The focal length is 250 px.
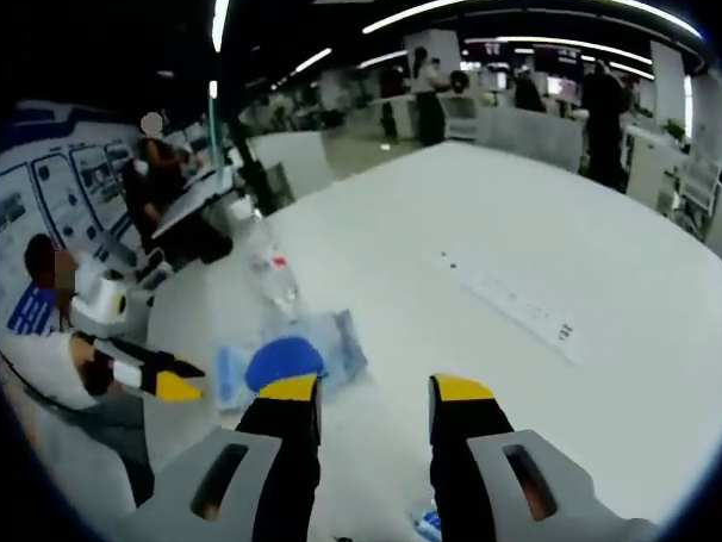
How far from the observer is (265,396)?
84 mm

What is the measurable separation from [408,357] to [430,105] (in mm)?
3527

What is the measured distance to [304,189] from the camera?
203.0cm

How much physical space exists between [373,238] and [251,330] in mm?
272

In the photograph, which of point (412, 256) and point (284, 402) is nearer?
point (284, 402)

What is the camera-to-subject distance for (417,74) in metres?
2.545

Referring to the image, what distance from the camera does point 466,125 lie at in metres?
2.145

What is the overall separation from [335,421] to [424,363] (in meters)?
0.118

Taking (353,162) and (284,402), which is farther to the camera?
(353,162)

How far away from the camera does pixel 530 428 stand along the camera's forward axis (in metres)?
0.171

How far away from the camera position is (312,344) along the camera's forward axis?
0.313 metres

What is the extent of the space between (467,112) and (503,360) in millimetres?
2653

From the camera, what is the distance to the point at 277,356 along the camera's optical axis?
30.5cm

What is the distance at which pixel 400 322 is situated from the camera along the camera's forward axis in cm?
31.9

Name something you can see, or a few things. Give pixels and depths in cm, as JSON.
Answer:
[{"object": "long thin strip", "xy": [510, 301], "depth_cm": 29.3}, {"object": "wipes pack", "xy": [286, 360], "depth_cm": 29.8}]

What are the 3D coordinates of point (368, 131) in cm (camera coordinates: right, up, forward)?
(12.8, 258.1, 418.6)

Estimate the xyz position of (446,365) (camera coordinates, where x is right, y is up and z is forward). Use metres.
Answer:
(0.094, -0.106, 0.258)

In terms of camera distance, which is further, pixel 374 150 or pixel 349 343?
pixel 374 150
